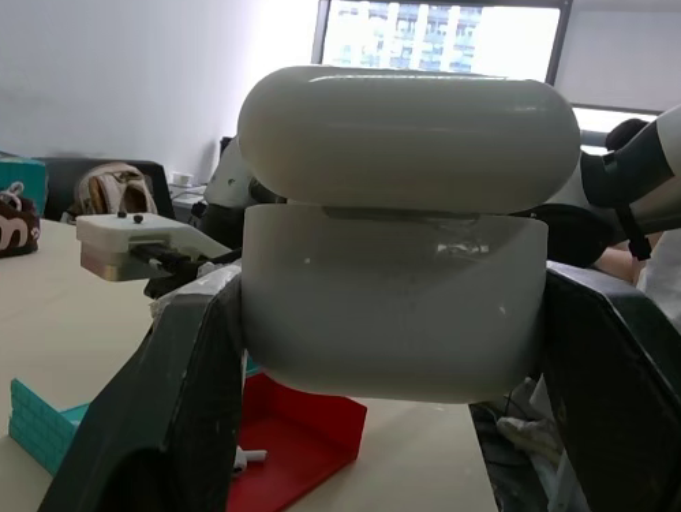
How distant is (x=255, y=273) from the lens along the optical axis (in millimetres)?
91

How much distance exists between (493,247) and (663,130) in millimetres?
280

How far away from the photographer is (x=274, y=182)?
83 mm

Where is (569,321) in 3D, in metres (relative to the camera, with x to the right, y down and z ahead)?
(0.035, 0.010, 0.083)

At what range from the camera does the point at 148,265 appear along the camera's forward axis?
0.933 ft

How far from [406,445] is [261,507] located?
121 mm

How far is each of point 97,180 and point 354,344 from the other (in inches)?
43.87

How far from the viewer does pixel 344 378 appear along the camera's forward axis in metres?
0.09

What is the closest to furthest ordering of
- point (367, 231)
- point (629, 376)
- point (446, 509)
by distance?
1. point (629, 376)
2. point (367, 231)
3. point (446, 509)

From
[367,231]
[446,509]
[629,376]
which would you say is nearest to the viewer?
[629,376]

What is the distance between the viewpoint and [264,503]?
286 millimetres

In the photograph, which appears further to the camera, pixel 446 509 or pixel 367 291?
pixel 446 509

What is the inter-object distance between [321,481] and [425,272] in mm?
262

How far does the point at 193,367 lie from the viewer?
68 millimetres

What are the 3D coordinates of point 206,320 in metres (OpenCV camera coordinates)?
(-0.019, 0.009, 0.077)

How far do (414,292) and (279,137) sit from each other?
0.105ft

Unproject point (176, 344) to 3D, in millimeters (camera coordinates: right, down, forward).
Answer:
(-22, 12, 71)

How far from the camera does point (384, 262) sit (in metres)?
0.09

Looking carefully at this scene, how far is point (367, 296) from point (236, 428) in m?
0.03

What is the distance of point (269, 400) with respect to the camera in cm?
36.6

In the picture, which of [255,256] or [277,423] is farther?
[277,423]

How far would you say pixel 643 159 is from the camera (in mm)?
309

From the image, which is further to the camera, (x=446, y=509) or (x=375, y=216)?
(x=446, y=509)
